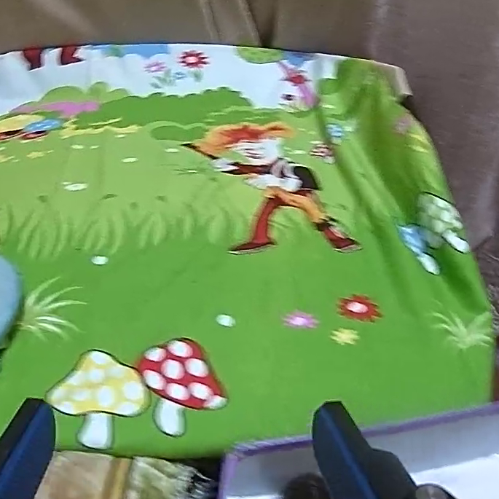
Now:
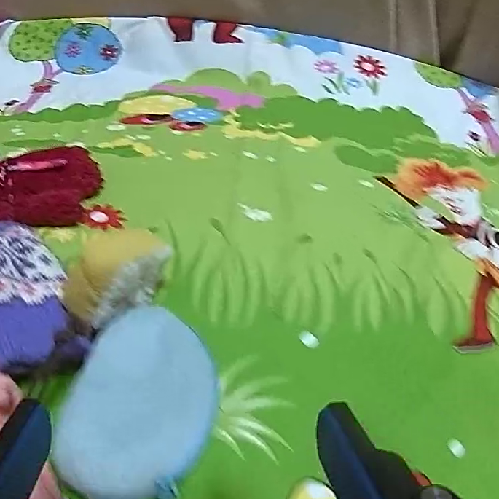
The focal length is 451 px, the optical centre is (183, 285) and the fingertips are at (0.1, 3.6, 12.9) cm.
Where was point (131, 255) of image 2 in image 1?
out of view
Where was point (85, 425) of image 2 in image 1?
out of view
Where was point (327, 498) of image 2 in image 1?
[106, 362]
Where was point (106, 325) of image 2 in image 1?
out of view
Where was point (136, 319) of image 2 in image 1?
out of view
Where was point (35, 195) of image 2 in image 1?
out of view
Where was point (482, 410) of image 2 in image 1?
[256, 292]
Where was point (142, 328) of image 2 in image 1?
out of view
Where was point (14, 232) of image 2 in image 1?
out of view
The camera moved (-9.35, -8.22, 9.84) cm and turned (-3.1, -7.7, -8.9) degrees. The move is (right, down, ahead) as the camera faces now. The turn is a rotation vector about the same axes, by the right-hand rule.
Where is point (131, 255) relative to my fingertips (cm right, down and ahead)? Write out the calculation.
Match in image 1: out of view, so can't triangulate
Depth by eye ≈ 24.5 cm
Right of the camera = (x - centre x) × depth / focal length = (131 - 183) × 24.5 / 451 = -2.8 cm
Down from the camera = (y - centre y) × depth / focal length = (255 - 285) × 24.5 / 451 = -1.6 cm
From the fingertips = (right, down, depth) - fingertips = (-2.8, -1.6, 24.5) - (0.1, 3.6, 12.9) = (-2.9, -5.2, 11.6) cm
Between the fingers? no
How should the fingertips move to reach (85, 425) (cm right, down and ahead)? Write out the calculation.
Match in image 1: out of view, so can't triangulate
Depth by eye ≈ 21.0 cm
Right of the camera ≈ -4.8 cm
Down from the camera ≈ 6.9 cm
From the fingertips = (right, down, depth) - fingertips = (-4.8, 6.9, 21.0) - (0.1, 3.6, 12.9) = (-4.9, 3.3, 8.1) cm
Between the fingers? no
